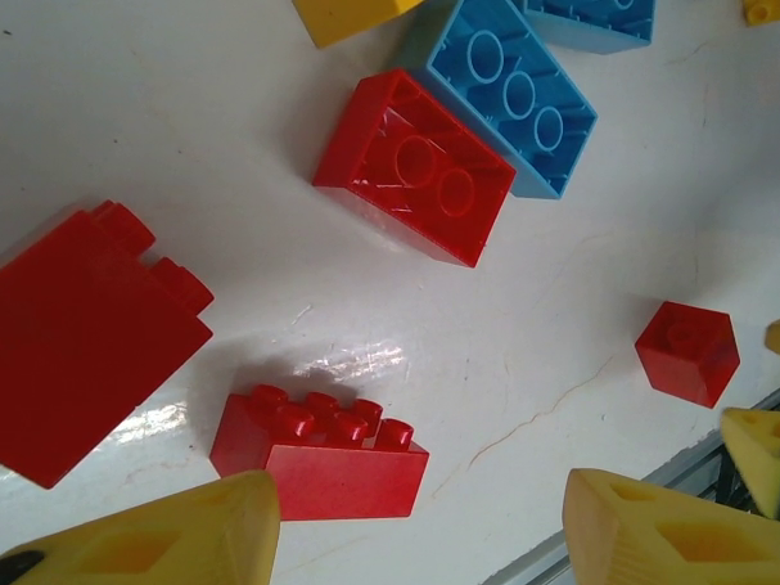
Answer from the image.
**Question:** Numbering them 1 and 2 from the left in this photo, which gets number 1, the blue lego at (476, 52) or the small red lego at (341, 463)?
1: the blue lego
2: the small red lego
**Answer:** 2

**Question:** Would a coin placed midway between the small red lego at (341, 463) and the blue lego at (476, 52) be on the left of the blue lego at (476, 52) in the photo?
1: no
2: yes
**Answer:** 2

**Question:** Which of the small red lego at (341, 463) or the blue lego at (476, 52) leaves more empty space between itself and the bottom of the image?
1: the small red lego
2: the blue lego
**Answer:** 2

